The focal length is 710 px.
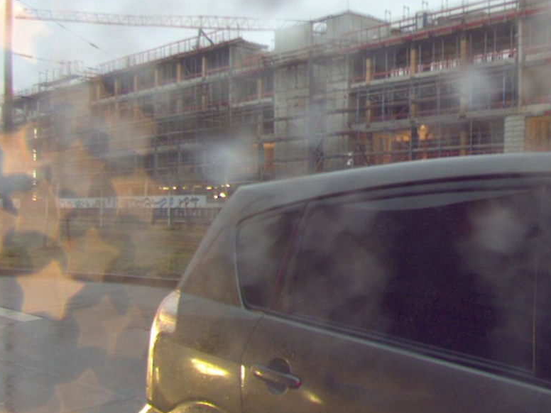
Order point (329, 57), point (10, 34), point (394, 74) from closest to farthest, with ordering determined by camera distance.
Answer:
point (10, 34), point (394, 74), point (329, 57)

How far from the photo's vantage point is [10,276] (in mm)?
15252

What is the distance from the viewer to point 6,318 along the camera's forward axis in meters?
9.81

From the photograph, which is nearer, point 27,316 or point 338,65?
point 27,316

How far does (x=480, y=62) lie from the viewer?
177ft

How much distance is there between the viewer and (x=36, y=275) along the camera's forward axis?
14.9 m

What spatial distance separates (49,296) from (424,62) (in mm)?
52199

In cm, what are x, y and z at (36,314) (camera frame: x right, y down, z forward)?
(-308, 139, 1015)

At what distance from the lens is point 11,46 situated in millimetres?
29499

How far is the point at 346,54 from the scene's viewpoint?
64.9 m

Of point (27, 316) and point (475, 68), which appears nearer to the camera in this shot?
point (27, 316)

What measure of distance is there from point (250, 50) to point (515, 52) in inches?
1455

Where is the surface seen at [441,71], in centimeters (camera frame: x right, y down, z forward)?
(1366, -1079, 5659)

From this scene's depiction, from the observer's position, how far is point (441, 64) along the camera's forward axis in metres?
56.9

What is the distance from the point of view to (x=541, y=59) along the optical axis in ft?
161

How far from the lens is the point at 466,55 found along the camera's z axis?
180ft

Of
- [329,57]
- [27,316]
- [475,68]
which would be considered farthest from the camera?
[329,57]

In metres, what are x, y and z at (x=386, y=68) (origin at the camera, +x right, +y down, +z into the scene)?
(11.06, -13.21, 68.59)

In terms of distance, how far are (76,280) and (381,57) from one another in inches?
2103

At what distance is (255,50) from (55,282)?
69291 mm

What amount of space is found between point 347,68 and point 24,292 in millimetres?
55886

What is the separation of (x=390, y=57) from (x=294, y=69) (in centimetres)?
1102
